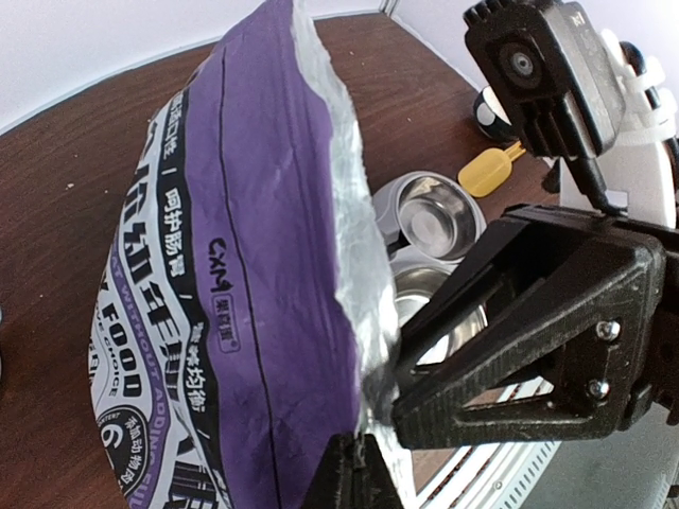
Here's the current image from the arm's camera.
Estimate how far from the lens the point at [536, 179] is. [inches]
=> around 23.8 in
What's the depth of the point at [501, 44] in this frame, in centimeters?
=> around 8.5 cm
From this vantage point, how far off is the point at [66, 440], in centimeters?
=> around 24.2 cm
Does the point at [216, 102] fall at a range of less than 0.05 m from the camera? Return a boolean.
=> false
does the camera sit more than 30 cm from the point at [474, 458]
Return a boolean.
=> true
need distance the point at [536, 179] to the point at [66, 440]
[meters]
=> around 0.799 m
